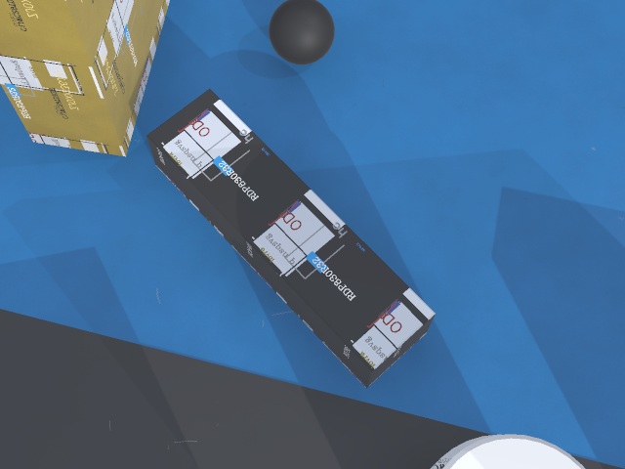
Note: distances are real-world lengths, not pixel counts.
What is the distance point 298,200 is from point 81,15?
0.470 ft

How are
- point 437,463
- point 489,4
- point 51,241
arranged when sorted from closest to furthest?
point 437,463, point 51,241, point 489,4

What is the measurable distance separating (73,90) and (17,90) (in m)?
0.034

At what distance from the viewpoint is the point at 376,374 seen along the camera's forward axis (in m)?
0.453

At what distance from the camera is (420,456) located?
452mm

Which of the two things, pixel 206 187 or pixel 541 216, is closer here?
pixel 206 187

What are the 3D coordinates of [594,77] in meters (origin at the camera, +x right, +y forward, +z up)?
(0.174, 0.544, 0.097)

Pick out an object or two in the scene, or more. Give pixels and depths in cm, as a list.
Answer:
- ball (302, 31): 51.0 cm

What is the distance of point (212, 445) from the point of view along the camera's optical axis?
1.485ft

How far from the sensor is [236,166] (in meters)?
0.474

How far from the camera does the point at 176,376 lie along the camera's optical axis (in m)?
0.466

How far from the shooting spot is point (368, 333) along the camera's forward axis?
17.30 inches

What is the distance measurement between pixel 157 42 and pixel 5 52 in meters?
0.131

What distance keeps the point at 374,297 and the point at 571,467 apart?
0.140 metres

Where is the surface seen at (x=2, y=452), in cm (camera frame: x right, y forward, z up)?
(-15.8, 44.9, -11.1)

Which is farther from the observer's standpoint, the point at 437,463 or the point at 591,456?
the point at 591,456

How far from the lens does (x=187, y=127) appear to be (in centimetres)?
48.3

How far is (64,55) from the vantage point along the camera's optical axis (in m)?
0.424
